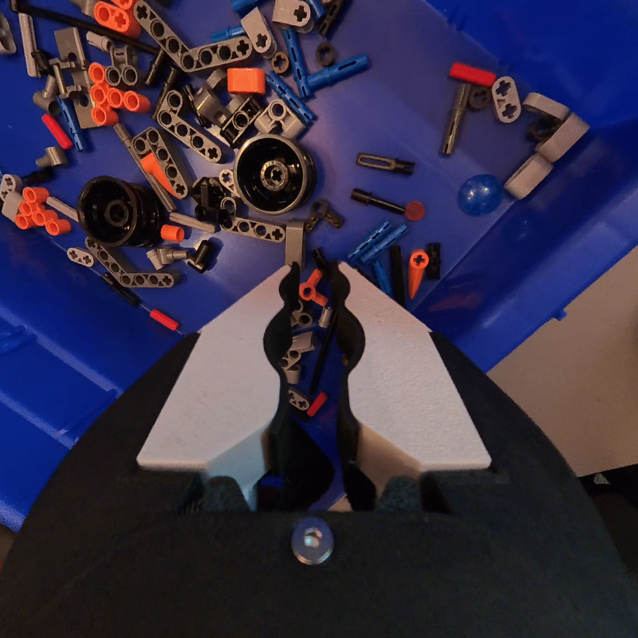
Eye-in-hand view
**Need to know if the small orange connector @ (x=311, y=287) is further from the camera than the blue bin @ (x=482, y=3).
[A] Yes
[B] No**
[A] Yes

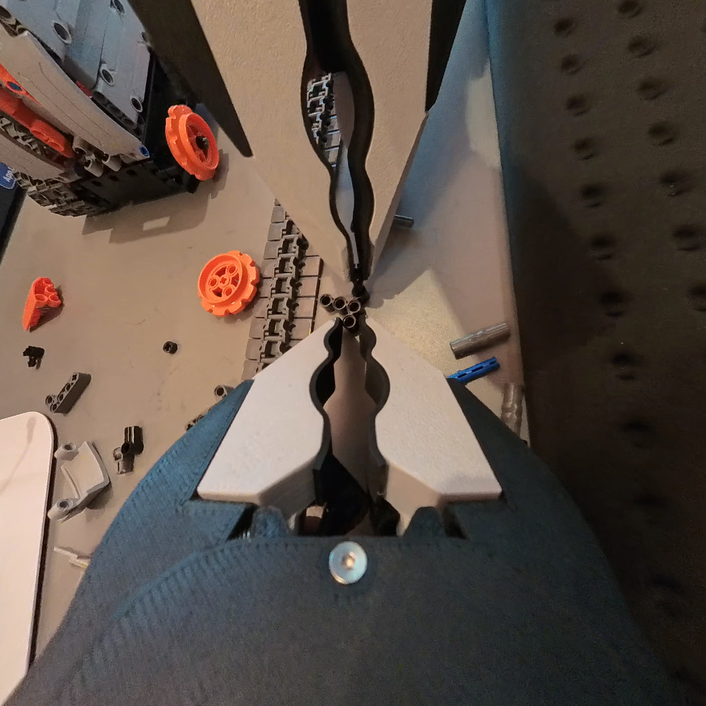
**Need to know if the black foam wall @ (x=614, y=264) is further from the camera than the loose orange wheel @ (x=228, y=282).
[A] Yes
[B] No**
[B] No

